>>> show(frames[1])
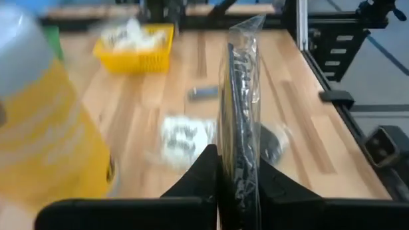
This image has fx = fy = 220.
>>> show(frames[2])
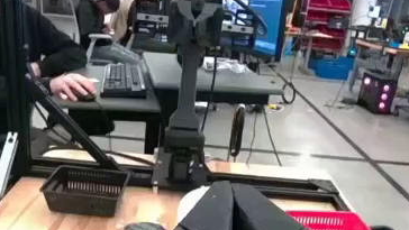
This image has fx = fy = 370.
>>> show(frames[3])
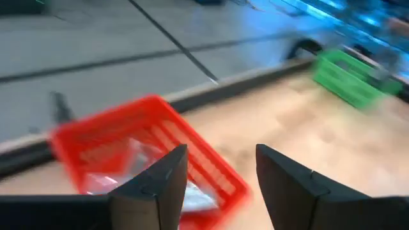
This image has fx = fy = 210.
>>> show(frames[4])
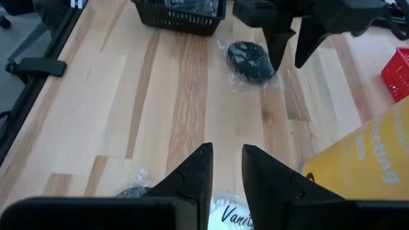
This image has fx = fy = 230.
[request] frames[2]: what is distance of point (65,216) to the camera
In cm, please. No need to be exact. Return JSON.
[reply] {"estimate_cm": 69}
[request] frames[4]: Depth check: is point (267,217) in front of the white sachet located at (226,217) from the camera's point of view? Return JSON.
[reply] {"estimate": true}
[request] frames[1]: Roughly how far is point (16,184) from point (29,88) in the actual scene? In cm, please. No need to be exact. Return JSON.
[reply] {"estimate_cm": 9}
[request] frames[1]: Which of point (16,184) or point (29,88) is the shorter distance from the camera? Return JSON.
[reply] {"estimate": "point (29,88)"}
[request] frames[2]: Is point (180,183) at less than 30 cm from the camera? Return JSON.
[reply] {"estimate": false}
